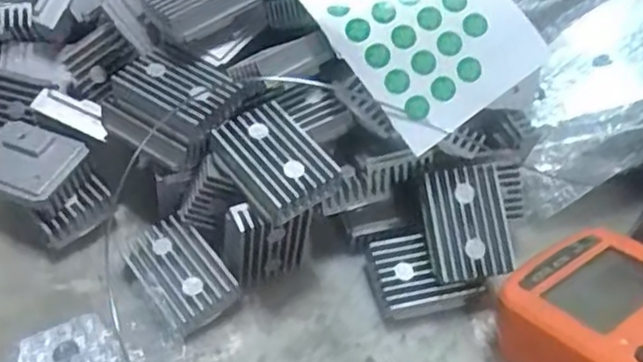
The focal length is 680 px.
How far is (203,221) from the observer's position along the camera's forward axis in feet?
0.943

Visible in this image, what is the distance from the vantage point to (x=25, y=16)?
1.071ft

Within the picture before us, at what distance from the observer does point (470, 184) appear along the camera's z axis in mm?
281

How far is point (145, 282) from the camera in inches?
10.50

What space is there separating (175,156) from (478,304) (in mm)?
143

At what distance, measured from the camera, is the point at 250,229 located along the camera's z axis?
257 millimetres

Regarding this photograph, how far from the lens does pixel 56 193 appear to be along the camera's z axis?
0.278m

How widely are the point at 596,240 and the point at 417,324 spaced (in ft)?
0.267

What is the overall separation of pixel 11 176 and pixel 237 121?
9.8 centimetres

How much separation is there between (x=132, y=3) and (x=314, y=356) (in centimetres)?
16.8

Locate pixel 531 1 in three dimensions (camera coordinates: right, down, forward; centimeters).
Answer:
(10.4, -8.8, 33.5)

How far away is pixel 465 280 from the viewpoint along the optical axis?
0.280 meters

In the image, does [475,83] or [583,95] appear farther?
[583,95]

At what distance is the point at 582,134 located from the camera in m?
0.309

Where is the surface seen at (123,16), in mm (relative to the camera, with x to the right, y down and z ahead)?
(-86, -71, 294)

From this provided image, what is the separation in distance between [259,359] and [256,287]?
3.2 centimetres

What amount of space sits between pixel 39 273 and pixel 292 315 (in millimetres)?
106

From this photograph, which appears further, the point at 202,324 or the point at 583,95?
the point at 583,95

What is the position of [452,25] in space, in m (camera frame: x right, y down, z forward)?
(0.053, -0.062, 0.273)

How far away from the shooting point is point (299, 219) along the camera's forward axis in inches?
10.40

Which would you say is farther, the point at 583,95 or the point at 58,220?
the point at 583,95
